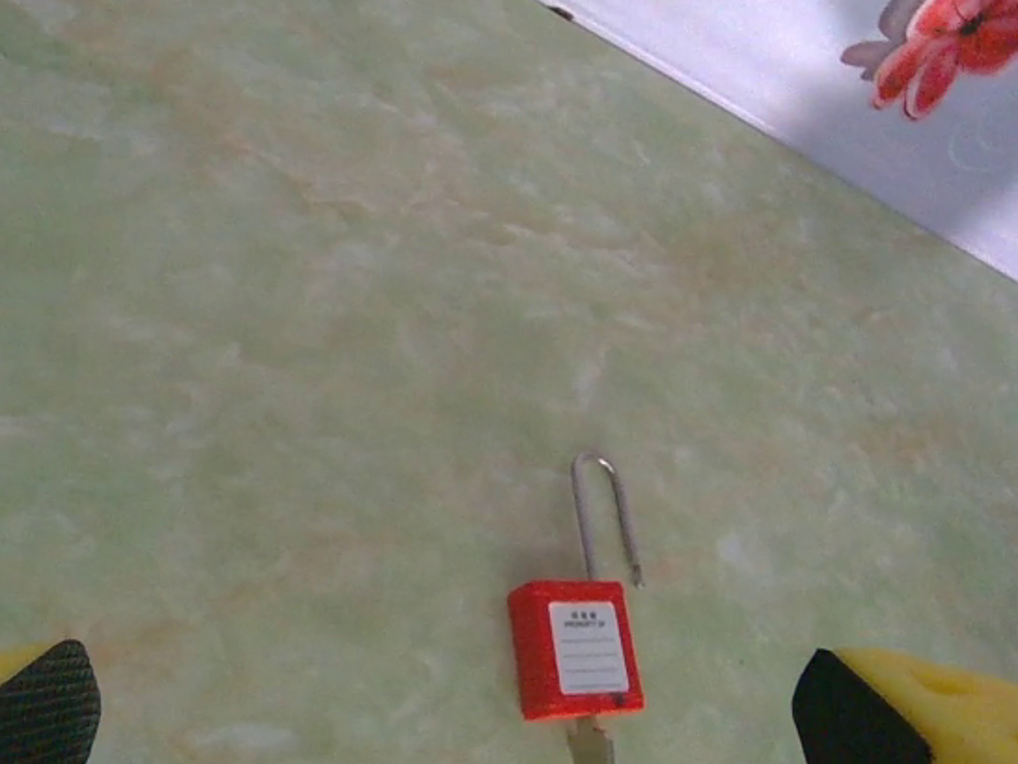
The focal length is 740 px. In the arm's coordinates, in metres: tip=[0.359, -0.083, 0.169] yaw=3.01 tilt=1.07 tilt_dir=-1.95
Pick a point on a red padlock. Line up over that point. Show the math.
Red padlock: at (575, 651)
Spot straight below the gripper: (243, 735)
Gap right in the image: about 0.105 m
Gap up in the image: about 0.031 m
Image right, in the arm's axes = (cos(yaw), sin(yaw)) = (cos(3.01), sin(3.01)) = (-0.991, 0.131)
Image up, in the arm's axes = (-sin(yaw), cos(yaw)) = (-0.131, -0.991)
Move = gap right * image right + gap up * image up = 0.105 * (-0.991, 0.131) + 0.031 * (-0.131, -0.991) = (-0.108, -0.017) m
Target = tip + move = (0.359, -0.083) + (-0.108, -0.017) = (0.251, -0.100) m
Length of the move = sqrt((-0.108)^2 + (-0.017)^2) = 0.109 m
Lined up before the move (within 0.02 m)? 0.109 >= 0.02, so no
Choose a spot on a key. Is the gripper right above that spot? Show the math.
Key: at (593, 763)
Spot straight below the gripper: (243, 735)
Gap right in the image: about 0.121 m
Gap up in the image: about -0.003 m
Image right, in the arm's axes = (cos(yaw), sin(yaw)) = (cos(3.01), sin(3.01)) = (-0.991, 0.131)
Image up, in the arm's axes = (-sin(yaw), cos(yaw)) = (-0.131, -0.991)
Move = gap right * image right + gap up * image up = 0.121 * (-0.991, 0.131) + (-0.003) * (-0.131, -0.991) = (-0.120, 0.019) m
Target = tip + move = (0.359, -0.083) + (-0.120, 0.019) = (0.239, -0.064) m
Length of the move = sqrt((-0.120)^2 + 0.019^2) = 0.121 m
Lined up (within 0.02 m)? 0.121 >= 0.02, so no
